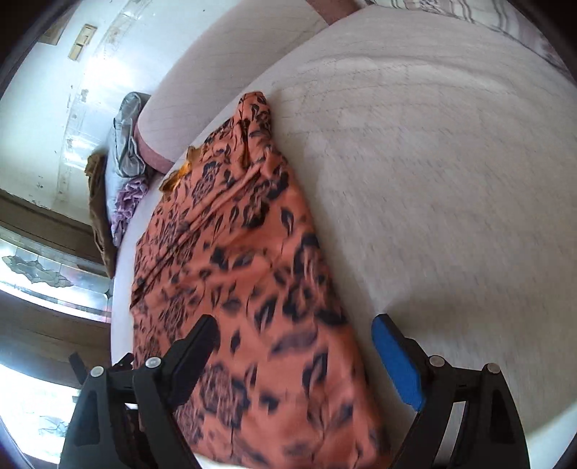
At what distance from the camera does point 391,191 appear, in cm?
About 15.4 cm from the camera.

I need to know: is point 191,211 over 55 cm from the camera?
no

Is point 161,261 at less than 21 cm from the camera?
no

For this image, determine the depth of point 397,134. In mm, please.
The depth is 162 mm.

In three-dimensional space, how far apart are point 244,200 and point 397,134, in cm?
They're about 16.5 cm apart.

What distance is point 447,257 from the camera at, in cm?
I'd estimate 11.4 cm.

